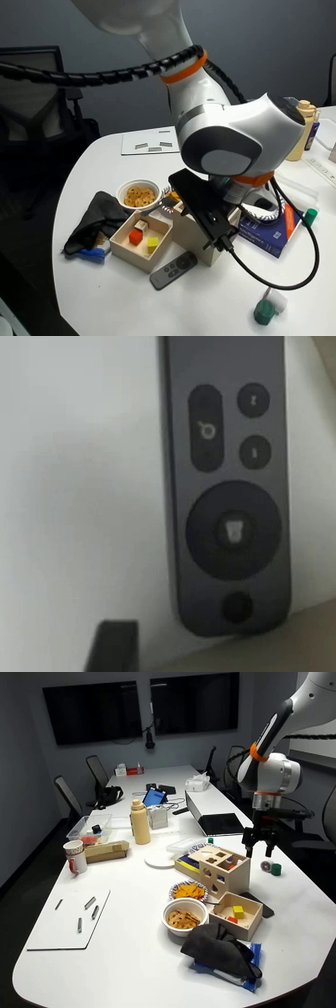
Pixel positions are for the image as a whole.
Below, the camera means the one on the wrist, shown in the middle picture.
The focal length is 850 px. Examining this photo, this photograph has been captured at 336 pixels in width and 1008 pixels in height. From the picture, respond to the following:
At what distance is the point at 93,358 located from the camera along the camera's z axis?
0.313 metres

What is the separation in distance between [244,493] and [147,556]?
0.044 m

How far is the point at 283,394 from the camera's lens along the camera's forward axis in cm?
32.5

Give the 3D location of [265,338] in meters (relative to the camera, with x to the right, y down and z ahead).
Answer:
(0.037, -0.061, 0.321)

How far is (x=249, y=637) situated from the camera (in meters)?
0.327

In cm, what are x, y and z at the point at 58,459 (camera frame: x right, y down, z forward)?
(-4.0, -1.6, 31.4)

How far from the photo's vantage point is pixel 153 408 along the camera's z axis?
0.320 meters

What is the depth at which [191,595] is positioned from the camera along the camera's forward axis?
32.2cm

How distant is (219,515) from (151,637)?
55 mm

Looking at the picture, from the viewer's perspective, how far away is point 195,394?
12.43 inches

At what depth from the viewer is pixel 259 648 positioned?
0.312m

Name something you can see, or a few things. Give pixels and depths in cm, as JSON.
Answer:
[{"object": "grey remote control", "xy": [228, 449], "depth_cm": 32.1}]

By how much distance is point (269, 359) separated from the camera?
0.322 meters

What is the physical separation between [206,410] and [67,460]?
0.054 metres

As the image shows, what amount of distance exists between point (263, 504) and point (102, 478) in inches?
2.45
